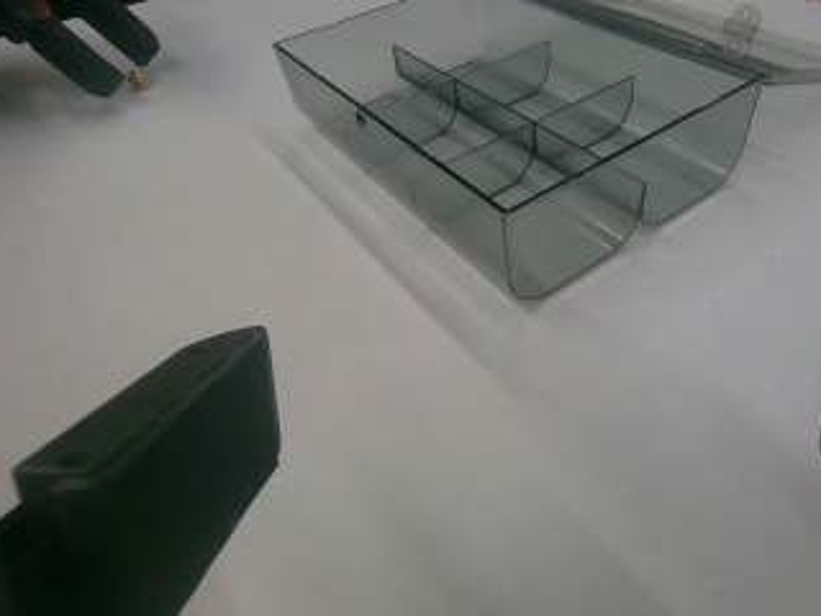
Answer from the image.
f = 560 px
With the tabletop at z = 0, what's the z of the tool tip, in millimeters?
The fingertips are 56 mm off the tabletop.

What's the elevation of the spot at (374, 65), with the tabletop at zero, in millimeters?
Measured up from the tabletop, the spot at (374, 65) is at 19 mm.

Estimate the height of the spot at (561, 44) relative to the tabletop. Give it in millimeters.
Measured up from the tabletop, the spot at (561, 44) is at 27 mm.

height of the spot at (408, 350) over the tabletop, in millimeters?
Relative to the tabletop, the height of the spot at (408, 350) is 0 mm.

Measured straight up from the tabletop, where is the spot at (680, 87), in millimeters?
Relative to the tabletop, the height of the spot at (680, 87) is 30 mm.

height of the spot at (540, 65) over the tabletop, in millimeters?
Measured up from the tabletop, the spot at (540, 65) is at 16 mm.

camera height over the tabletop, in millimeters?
The lens's height over the tabletop is 143 mm.

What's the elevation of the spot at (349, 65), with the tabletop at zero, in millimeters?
Measured up from the tabletop, the spot at (349, 65) is at 24 mm.

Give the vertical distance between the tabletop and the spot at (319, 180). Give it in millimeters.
The spot at (319, 180) is 0 mm above the tabletop.

